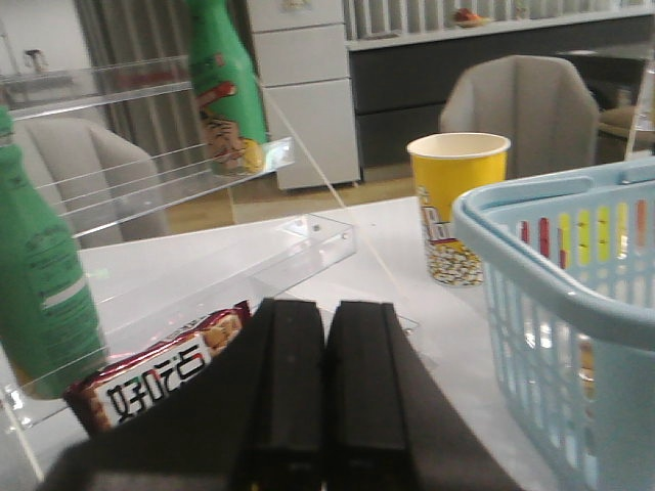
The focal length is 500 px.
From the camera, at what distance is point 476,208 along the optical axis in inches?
16.56

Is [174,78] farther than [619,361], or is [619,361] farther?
[174,78]

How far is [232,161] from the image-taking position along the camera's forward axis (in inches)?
19.85

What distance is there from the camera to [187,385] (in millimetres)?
79

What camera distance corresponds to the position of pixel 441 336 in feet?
1.831

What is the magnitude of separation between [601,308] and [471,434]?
0.210m

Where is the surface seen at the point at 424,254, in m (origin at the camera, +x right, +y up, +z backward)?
(0.144, -0.047, -0.753)

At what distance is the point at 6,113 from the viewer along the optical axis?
0.314m

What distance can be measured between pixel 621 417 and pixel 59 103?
0.488 meters

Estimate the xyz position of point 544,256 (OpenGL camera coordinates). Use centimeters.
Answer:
(19.3, -3.0, -45.0)

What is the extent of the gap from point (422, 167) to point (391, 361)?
53.6cm

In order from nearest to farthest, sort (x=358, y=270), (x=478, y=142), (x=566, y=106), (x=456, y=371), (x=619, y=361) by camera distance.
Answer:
(x=619, y=361)
(x=456, y=371)
(x=478, y=142)
(x=358, y=270)
(x=566, y=106)

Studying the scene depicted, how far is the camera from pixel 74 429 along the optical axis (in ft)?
1.574

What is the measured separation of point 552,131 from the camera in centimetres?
163.3

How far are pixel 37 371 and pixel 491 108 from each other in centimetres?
164.0

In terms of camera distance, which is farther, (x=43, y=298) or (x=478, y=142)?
(x=478, y=142)

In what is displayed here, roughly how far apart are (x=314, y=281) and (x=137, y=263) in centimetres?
32.5

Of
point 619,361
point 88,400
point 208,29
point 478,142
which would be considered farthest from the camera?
point 478,142

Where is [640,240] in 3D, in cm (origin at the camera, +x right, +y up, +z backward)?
(28.5, -1.7, -46.3)

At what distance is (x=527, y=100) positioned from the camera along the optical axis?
66.02 inches

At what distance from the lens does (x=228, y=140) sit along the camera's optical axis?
1.652 ft

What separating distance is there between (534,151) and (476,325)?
1.288 m

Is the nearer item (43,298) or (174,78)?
(43,298)
